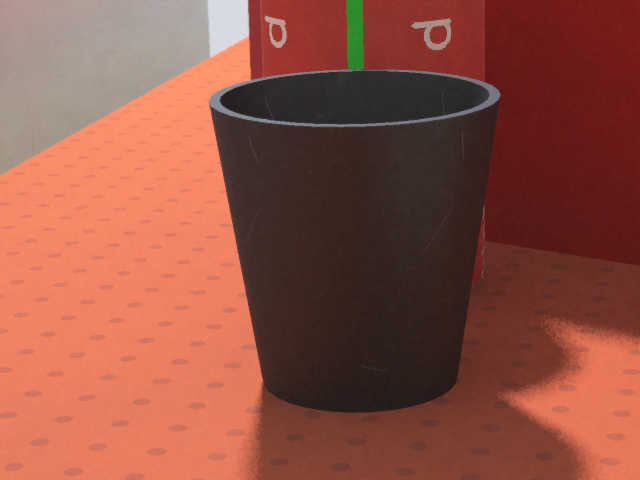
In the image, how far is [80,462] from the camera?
17.83 inches

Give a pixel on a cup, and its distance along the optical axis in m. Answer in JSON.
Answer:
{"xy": [357, 227], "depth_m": 0.458}

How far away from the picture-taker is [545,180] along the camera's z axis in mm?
622

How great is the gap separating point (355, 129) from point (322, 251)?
36 millimetres

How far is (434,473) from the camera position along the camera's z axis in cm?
44.0

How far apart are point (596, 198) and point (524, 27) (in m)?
0.07

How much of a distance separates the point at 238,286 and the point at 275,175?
143mm

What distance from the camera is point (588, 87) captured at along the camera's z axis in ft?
1.98

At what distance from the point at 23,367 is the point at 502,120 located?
0.20 meters

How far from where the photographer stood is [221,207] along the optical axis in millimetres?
700

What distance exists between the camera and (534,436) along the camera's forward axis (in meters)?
0.46

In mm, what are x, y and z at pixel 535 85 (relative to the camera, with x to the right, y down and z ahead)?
(77, -55, 615)

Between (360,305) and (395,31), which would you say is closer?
(360,305)

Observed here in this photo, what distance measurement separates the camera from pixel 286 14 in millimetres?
546

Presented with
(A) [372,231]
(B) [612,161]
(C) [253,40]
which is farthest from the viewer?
(C) [253,40]

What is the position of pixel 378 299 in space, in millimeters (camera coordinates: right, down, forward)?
(16, 16, 467)

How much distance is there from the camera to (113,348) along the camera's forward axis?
539 millimetres

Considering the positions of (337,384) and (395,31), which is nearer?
(337,384)
